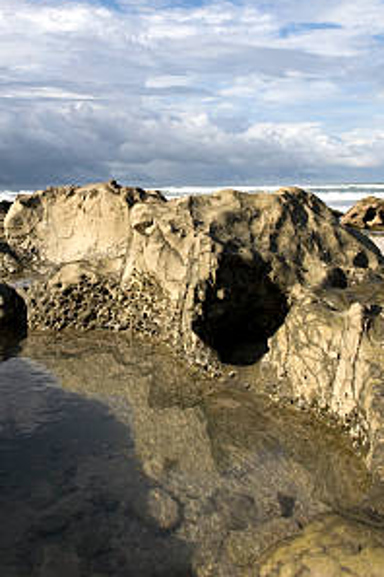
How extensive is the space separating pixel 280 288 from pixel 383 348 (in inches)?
73.8

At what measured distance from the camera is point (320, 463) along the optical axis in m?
4.76

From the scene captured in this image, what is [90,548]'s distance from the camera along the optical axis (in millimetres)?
3615

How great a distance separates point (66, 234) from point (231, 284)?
7.16 m

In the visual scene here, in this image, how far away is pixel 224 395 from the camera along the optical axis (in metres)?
5.93

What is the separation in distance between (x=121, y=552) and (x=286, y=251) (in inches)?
179

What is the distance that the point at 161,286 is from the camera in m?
7.09

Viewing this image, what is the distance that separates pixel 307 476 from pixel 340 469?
0.29 m

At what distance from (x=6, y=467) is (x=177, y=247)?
11.2 feet

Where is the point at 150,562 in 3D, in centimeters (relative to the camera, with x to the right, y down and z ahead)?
(-27, 156, 355)

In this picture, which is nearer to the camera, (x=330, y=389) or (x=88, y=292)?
(x=330, y=389)

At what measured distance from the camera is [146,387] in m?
6.09

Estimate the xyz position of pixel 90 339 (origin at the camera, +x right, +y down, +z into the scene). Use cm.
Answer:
(-139, 65, 749)

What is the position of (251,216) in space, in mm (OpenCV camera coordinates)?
(798, -1010, 7589)

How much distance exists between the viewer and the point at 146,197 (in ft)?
38.3

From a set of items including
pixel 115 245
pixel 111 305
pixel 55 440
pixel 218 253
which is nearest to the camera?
pixel 55 440

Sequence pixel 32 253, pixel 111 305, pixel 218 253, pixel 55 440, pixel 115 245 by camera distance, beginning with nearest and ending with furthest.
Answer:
1. pixel 55 440
2. pixel 218 253
3. pixel 111 305
4. pixel 115 245
5. pixel 32 253

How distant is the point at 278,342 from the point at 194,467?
191 centimetres

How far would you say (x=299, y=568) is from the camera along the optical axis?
2.85 metres

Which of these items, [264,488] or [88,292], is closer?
[264,488]

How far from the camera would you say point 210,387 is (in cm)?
610

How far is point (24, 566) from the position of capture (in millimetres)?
3428

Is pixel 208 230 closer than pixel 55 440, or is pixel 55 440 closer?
pixel 55 440
